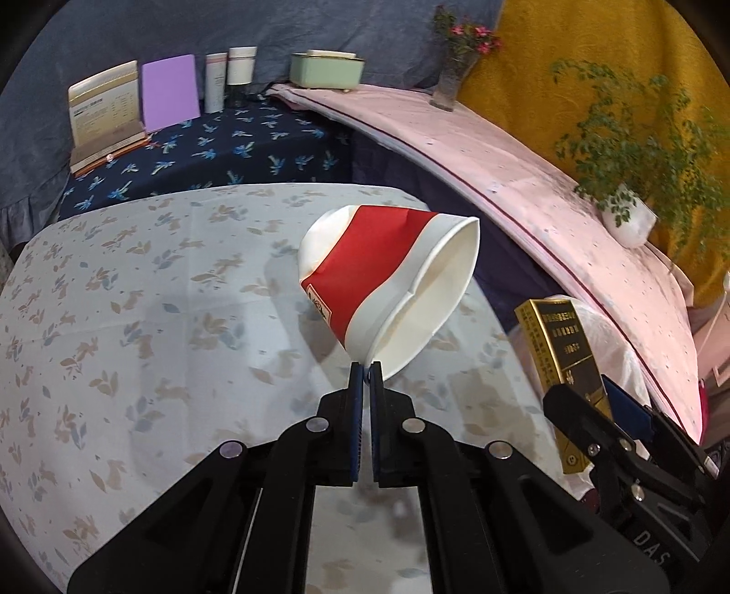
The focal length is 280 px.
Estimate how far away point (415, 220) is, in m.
0.123
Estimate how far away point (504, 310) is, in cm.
60.5
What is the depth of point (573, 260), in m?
0.320
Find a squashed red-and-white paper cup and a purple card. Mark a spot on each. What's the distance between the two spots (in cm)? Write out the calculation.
Squashed red-and-white paper cup: pixel (383, 273), depth ≈ 12.0 cm
Purple card: pixel (178, 93), depth ≈ 47.3 cm
Gap across the image ≈ 73.5 cm
Depth gap = 47.3 − 12.0 = 35.3 cm
Straight-line distance = √(gap across the image² + depth gap²) = √(73.5² + 35.3²) = 81.5 cm
